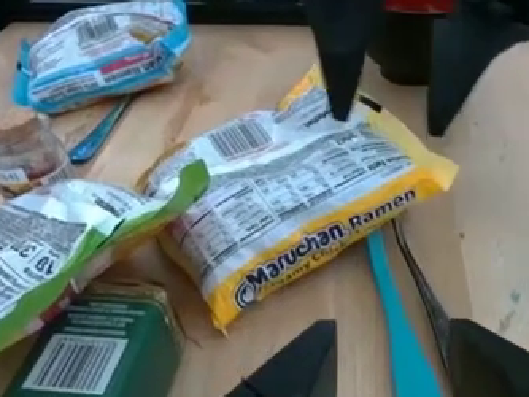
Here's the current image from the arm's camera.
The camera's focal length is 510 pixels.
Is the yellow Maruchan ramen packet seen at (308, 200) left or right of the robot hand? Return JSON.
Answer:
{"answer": "left"}
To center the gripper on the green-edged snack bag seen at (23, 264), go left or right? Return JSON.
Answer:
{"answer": "left"}
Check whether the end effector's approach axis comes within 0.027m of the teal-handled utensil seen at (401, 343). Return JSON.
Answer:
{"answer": false}
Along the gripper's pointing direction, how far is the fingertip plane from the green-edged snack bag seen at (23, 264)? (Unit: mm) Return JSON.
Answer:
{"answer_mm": 72}
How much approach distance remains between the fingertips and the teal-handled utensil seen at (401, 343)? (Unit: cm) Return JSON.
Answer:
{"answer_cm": 10.4}
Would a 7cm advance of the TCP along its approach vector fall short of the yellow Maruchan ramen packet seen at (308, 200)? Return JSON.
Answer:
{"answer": true}
